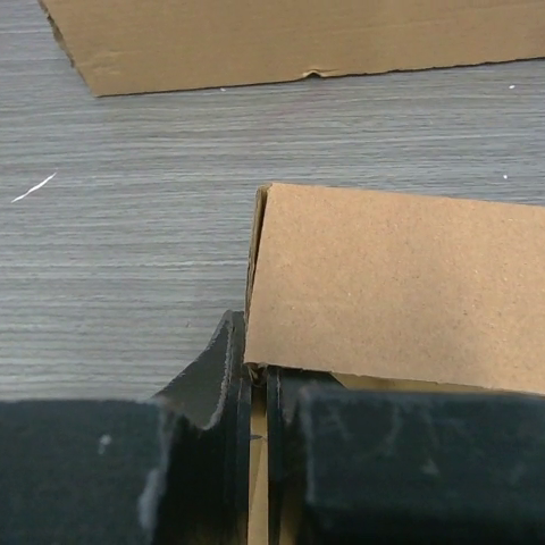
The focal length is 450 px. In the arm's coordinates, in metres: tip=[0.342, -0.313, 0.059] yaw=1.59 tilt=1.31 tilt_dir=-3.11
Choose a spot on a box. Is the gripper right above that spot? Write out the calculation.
Box: at (128, 45)
Where the gripper would land: (257, 329)
Gap right in the image ≈ -0.064 m
Gap up in the image ≈ 0.148 m
Image right, in the arm's axes = (cos(yaw), sin(yaw)) = (cos(1.59), sin(1.59)) = (-0.019, 1.000)
Image up, in the arm's axes = (-sin(yaw), cos(yaw)) = (-1.000, -0.019)
Move = gap right * image right + gap up * image up = -0.064 * (-0.019, 1.000) + 0.148 * (-1.000, -0.019) = (-0.147, -0.067) m
New position = tip + move = (0.342, -0.313) + (-0.147, -0.067) = (0.195, -0.380) m
Length of the move = sqrt((-0.147)^2 + (-0.067)^2) = 0.162 m
Lined up (within 0.02 m)? 0.162 >= 0.02, so no
